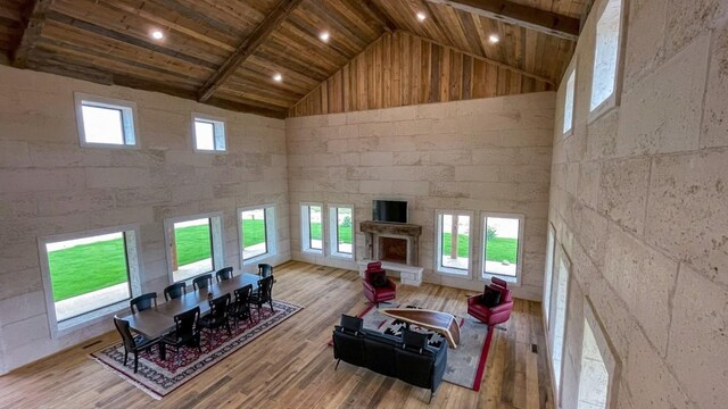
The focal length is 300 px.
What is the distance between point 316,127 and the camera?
372 inches

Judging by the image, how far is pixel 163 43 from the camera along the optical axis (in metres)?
5.74

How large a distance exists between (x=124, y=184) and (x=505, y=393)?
7.88 meters

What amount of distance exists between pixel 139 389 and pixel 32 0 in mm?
5793

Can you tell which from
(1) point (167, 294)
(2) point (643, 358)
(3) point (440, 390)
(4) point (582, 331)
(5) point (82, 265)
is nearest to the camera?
(2) point (643, 358)

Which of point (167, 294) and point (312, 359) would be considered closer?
point (312, 359)

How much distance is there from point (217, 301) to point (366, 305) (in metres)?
3.29

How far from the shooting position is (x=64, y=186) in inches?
210

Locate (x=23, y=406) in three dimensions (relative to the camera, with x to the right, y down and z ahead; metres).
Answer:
(-4.71, 2.79, 4.12)

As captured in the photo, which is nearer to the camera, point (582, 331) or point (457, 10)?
point (582, 331)

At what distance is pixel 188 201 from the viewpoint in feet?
24.1

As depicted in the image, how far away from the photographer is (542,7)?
3811 millimetres

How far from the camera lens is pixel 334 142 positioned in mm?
9203

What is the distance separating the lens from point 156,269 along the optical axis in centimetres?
671

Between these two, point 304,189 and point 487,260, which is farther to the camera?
point 304,189

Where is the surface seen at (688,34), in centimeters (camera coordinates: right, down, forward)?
(139, -73, 127)

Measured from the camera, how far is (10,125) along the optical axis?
188 inches

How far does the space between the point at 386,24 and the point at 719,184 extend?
794cm

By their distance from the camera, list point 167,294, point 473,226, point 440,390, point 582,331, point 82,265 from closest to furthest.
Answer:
point 582,331 < point 440,390 < point 167,294 < point 473,226 < point 82,265

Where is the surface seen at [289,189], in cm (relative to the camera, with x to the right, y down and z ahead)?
(-257, -53, 1029)

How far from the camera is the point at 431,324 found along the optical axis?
535cm

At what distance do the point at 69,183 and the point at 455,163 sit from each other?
26.4ft

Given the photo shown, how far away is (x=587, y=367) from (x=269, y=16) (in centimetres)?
736
